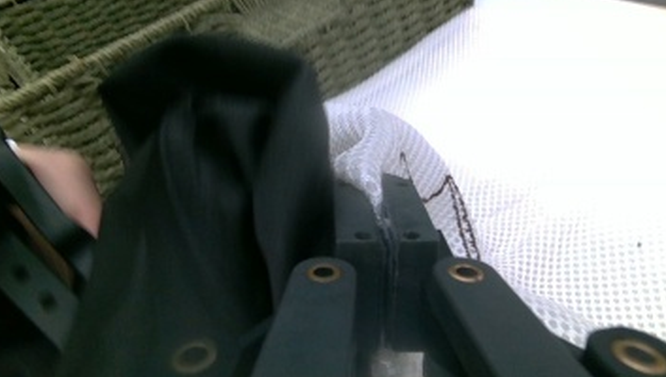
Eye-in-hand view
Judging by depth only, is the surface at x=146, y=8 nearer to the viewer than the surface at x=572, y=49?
no
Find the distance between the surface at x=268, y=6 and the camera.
27.3 cm
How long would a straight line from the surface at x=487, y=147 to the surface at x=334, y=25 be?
14.5 cm
